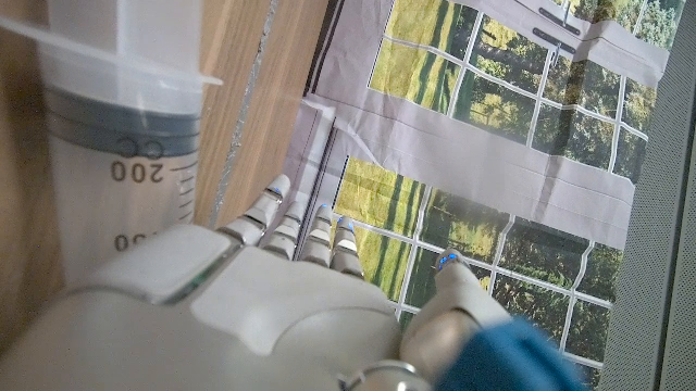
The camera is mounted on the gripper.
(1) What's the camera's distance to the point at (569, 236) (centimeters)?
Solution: approximately 56.0cm
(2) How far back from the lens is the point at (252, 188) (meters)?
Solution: approximately 0.367m
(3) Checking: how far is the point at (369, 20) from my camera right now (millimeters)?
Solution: approximately 559mm
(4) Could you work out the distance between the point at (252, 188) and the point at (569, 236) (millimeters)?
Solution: approximately 684mm
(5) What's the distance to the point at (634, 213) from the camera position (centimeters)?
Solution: approximately 56.9cm
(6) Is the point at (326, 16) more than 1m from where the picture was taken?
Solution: no
